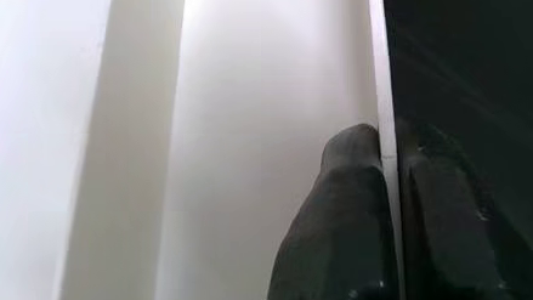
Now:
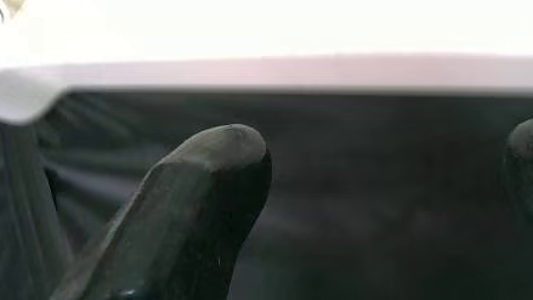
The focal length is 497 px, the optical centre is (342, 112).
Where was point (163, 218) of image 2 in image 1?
on the gripper
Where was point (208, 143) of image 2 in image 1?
on the gripper
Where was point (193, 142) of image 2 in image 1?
on the gripper
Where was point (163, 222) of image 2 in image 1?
on the gripper
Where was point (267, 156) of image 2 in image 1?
on the gripper
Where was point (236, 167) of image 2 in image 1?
on the gripper
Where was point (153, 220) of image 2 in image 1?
on the gripper
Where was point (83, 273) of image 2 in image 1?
on the gripper
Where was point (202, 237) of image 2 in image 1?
on the gripper
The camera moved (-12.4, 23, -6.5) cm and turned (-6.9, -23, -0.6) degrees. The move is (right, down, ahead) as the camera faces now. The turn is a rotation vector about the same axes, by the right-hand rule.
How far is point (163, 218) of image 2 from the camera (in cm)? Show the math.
Same point in image 1: it moves with the camera, so can't triangulate
Depth by eye: about 6.4 cm
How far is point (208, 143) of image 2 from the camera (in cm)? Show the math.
Same point in image 1: it moves with the camera, so can't triangulate
Depth by eye: about 8.1 cm
